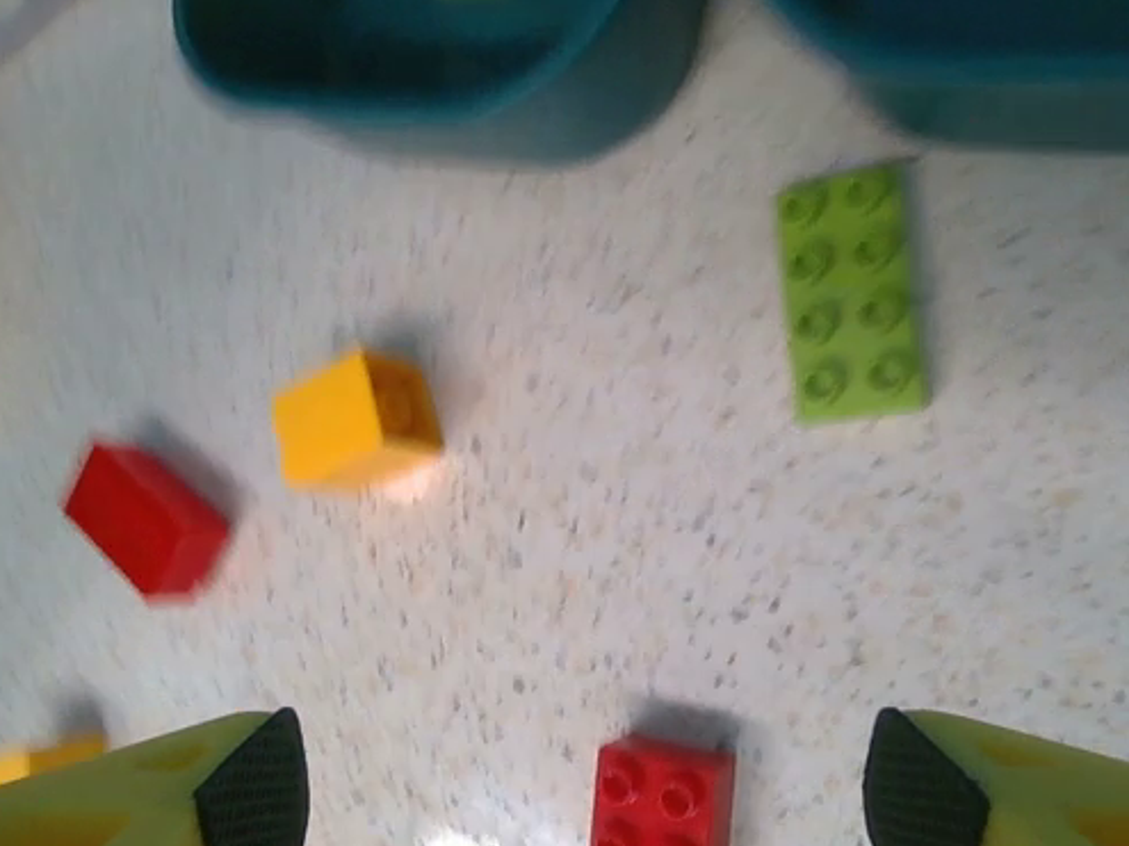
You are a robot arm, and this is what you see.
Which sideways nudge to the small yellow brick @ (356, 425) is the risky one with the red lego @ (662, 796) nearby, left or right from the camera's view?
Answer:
Right.
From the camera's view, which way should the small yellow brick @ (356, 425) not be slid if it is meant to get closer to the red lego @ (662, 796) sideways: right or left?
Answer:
Left.
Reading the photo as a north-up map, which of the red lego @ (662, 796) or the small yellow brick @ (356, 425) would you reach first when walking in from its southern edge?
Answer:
The red lego.
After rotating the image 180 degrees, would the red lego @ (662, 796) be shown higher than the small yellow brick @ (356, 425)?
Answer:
Yes.
